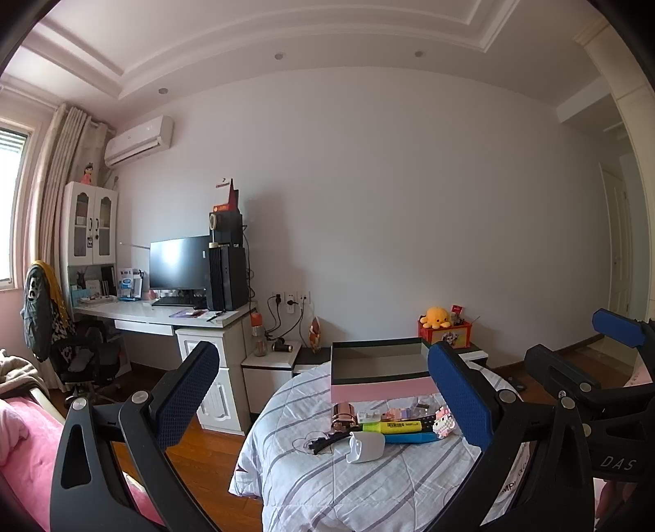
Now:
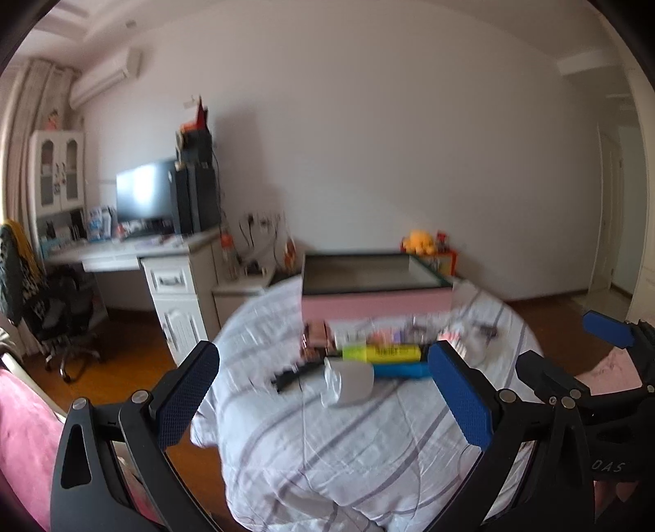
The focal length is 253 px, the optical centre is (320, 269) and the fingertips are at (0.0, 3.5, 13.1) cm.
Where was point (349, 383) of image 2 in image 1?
[367, 447]
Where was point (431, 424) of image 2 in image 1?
[425, 474]
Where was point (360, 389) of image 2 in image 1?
[375, 451]
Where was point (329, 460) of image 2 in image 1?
[351, 497]
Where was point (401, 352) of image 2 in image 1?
[406, 425]
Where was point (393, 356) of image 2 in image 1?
[400, 428]
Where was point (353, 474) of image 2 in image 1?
[367, 506]
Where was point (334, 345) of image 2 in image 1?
[357, 420]
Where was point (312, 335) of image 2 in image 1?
[340, 413]
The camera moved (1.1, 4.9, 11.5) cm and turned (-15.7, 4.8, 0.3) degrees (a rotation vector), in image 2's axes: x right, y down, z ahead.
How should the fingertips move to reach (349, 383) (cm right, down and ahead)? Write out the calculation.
Match in image 1: (367, 447)
Lens distortion: too large to triangulate
Depth ≈ 23.3 cm
Right of the camera ≈ 2.9 cm
Down from the camera ≈ 11.4 cm
Offset = (right, down, depth) − fingertips = (2.9, 11.4, 23.3) − (0.0, 3.5, 13.1) = (2.9, 7.9, 10.2) cm
Would closing now pinch that exact spot? no
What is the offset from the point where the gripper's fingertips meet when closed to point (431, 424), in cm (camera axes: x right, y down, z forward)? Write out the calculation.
Match in image 1: (425, 474)
Lens distortion: too large to triangulate
Depth ≈ 19.6 cm
Right of the camera ≈ 10.9 cm
Down from the camera ≈ 15.2 cm
Offset = (right, down, depth) − fingertips = (10.9, 15.2, 19.6) − (0.0, 3.5, 13.1) = (10.9, 11.7, 6.5) cm
Would closing now pinch that exact spot? no
